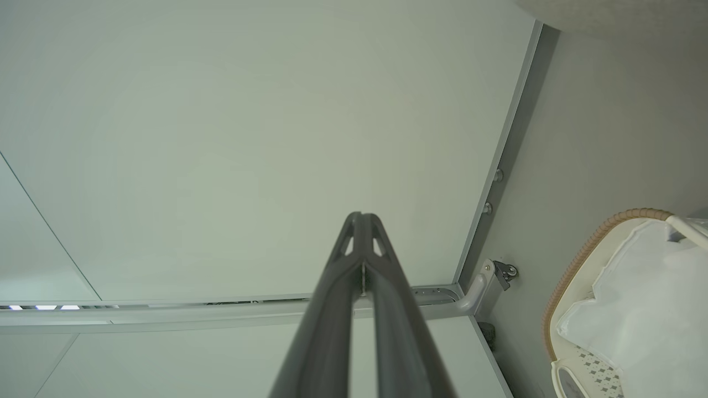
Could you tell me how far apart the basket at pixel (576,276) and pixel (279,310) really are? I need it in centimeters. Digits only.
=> 73.7
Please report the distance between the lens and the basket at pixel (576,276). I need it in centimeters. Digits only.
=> 38.7
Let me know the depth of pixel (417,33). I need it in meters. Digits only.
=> 0.529
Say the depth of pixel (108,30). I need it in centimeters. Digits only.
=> 47.4
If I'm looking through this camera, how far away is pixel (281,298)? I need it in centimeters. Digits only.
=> 89.1
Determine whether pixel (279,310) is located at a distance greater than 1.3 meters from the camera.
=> No
